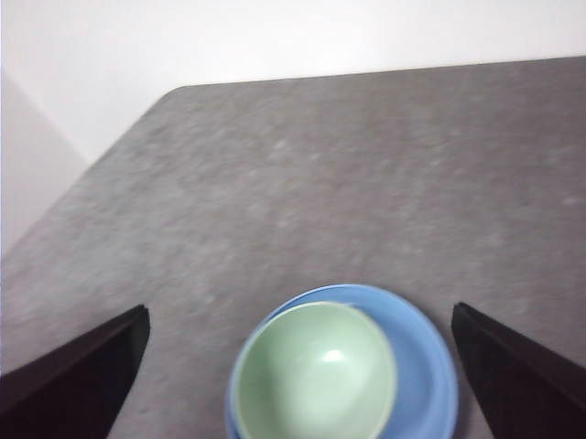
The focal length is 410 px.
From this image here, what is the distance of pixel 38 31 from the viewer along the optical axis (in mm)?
1035

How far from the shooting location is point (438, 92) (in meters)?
0.638

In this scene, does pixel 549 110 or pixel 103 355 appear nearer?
pixel 103 355

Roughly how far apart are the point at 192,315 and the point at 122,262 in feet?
0.601

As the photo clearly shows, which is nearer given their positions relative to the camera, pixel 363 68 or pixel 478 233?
pixel 478 233

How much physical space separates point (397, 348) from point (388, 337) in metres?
0.015

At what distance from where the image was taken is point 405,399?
35.6cm

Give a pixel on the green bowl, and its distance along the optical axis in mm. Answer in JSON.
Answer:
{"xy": [317, 373], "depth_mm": 390}

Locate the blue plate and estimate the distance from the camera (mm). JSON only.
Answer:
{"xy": [426, 366], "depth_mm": 361}

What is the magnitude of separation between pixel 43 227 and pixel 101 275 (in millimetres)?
242

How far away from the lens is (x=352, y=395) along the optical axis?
369 mm

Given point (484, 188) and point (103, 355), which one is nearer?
point (103, 355)

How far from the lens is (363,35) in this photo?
0.707 m

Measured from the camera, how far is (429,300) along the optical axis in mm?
409

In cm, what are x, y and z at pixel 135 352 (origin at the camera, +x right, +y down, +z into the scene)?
(-4.5, 3.7, 11.4)

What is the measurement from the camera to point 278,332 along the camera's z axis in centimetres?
38.8

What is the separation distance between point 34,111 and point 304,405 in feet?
4.537

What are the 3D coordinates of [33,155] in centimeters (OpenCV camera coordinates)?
(-86.5, -20.2, 134.5)

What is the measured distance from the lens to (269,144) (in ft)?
2.288
